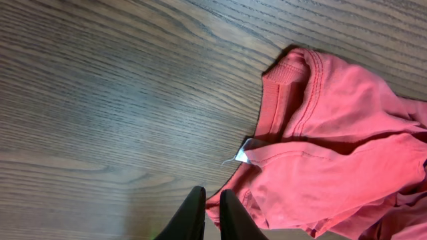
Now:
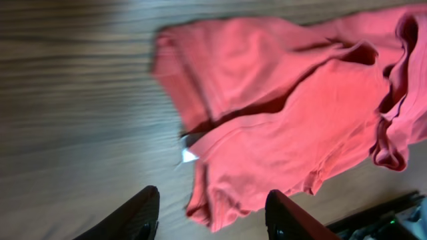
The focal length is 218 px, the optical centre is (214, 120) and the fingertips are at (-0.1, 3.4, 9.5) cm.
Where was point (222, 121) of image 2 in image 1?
[291, 140]
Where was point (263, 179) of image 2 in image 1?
[290, 204]
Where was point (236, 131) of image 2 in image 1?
[296, 153]
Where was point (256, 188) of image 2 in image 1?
[281, 209]
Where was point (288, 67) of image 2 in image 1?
[373, 123]
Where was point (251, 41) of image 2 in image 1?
[359, 88]
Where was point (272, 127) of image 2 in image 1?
[326, 164]
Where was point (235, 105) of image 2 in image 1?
[309, 132]
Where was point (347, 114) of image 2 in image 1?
[382, 182]
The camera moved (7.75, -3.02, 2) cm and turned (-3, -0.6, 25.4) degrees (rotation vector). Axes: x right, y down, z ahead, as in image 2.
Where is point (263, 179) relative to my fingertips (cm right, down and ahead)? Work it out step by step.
Same point in image 1: (290, 204)
Lens distortion: small
Without the rotation = (290, 204) rotated by (3, 0.6, -25.4) degrees = (317, 151)
Parallax in x = 317 - 263 = 54 px
Pixels from centre = 317 - 214 = 103 px
Depth = (focal length * move right - pixels from centre * move ahead) / parallax = (218 * 7.75 - 103 * 2) / 54 = (1689.5 - 206) / 54 = 1483.5 / 54 = 27.5 cm
Right of the camera ≈ 6.3 cm
Down from the camera ≈ 7.3 cm
From the fingertips = (right, down, depth) - fingertips = (6.3, 7.3, 27.5) - (-0.1, 3.4, 9.5) = (6.4, 3.9, 18.0) cm
Would the fingertips close on that exact spot? no
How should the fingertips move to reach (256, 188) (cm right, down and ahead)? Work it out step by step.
Same point in image 1: (281, 209)
Lens distortion: small
Without the rotation = (281, 209) rotated by (3, 0.6, -25.4) degrees = (311, 160)
Parallax in x = 311 - 256 = 55 px
Pixels from centre = 311 - 214 = 97 px
Depth = (focal length * move right - pixels from centre * move ahead) / parallax = (218 * 7.75 - 97 * 2) / 55 = (1689.5 - 194) / 55 = 1495.5 / 55 = 27.2 cm
Right of the camera = (x - centre x) * depth / focal length = (256 - 214) * 27.2 / 218 = 5.2 cm
Down from the camera = (y - centre y) * depth / focal length = (188 - 120) * 27.2 / 218 = 8.5 cm
From the fingertips = (right, down, depth) - fingertips = (5.2, 8.5, 27.2) - (-0.1, 3.4, 9.5) = (5.3, 5.1, 17.7) cm
Would the fingertips close on that exact spot? no
